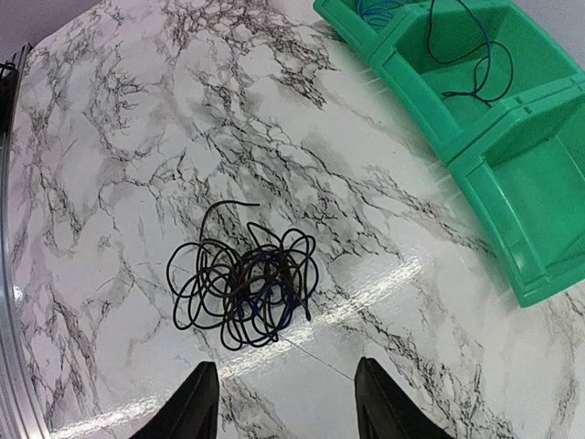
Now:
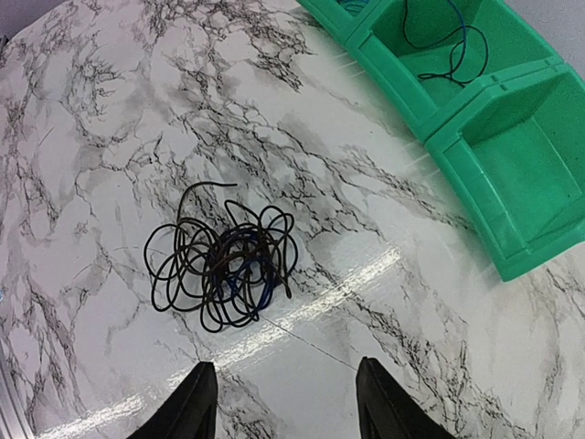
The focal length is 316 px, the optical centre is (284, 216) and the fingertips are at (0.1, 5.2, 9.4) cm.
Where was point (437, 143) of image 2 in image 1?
[460, 166]
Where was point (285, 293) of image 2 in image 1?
[304, 315]
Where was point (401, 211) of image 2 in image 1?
[423, 234]
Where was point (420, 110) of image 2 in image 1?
[443, 131]
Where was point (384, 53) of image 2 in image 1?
[408, 72]
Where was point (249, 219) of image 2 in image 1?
[272, 240]
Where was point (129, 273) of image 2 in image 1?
[151, 288]
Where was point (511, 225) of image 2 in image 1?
[531, 250]
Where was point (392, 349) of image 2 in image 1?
[408, 372]
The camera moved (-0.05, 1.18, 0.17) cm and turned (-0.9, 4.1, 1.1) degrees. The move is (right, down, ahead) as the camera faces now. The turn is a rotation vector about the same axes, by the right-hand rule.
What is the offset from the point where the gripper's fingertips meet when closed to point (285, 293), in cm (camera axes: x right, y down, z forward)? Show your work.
Same point in image 1: (304, 315)
Lens distortion: too large to triangulate
Depth ≈ 21.6 cm
Right of the camera = (x - centre x) * depth / focal length = (285 - 284) * 21.6 / 316 = 0.1 cm
Down from the camera = (y - centre y) * depth / focal length = (293 - 216) * 21.6 / 316 = 5.3 cm
Offset = (right, down, depth) - fingertips = (0.1, 5.3, 21.6) - (0.1, 5.2, 9.4) = (0.0, 0.1, 12.2) cm
If I closed now, would that point be between the fingertips? no
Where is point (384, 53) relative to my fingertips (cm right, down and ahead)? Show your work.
Same point in image 1: (408, 72)
Lens distortion: too large to triangulate
Depth ≈ 23.3 cm
Right of the camera ≈ 8.4 cm
Down from the camera ≈ -13.8 cm
Offset = (right, down, depth) - fingertips = (8.4, -13.8, 23.3) - (0.1, 5.2, 9.4) = (8.3, -19.0, 13.9) cm
If I closed now, would that point be between the fingertips? no
